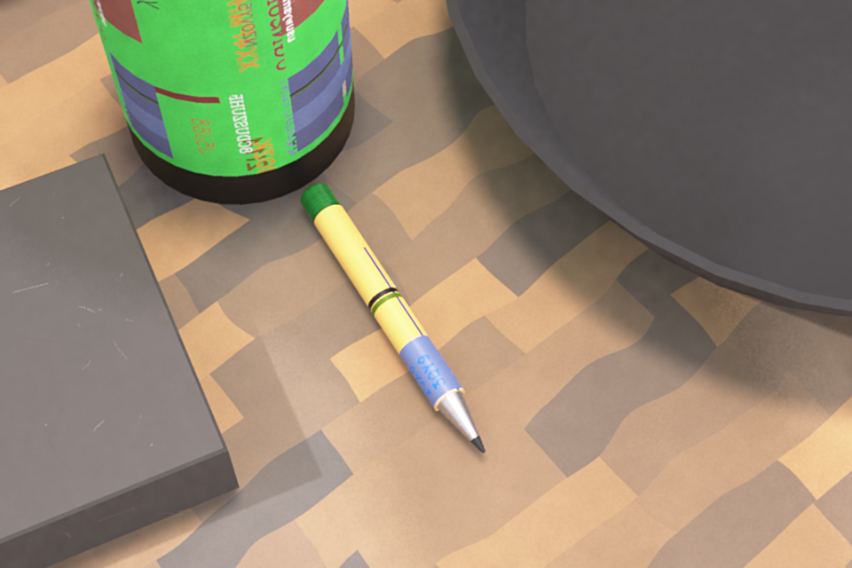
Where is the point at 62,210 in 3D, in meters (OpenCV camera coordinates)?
(-0.095, -0.019, 0.391)

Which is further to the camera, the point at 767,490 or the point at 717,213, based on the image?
the point at 717,213

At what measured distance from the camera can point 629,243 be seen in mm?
416

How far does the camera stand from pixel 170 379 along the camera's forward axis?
1.205 feet

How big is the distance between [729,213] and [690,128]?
0.030 metres

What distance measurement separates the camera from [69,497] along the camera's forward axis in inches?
13.88

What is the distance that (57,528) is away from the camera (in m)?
0.354

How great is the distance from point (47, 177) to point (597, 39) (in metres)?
0.166

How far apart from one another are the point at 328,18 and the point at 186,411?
10.5 centimetres

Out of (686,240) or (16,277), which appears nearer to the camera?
(16,277)

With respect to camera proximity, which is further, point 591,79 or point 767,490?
point 591,79

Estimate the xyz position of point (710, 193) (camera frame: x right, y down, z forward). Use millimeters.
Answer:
(80, -25, 419)

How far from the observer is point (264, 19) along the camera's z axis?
0.356 m

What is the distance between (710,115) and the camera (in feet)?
1.418

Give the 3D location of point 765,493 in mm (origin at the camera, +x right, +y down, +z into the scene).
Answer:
(87, 53, 381)

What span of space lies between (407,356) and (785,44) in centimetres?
15.3

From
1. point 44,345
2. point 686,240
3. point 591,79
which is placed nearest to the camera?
point 44,345

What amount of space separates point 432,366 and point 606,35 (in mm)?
124

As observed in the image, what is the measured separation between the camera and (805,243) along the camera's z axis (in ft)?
1.350

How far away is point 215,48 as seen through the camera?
1.181 feet

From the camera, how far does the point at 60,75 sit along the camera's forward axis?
44.4 cm

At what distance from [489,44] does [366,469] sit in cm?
12.1

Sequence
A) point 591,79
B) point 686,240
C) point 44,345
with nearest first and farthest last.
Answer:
1. point 44,345
2. point 686,240
3. point 591,79
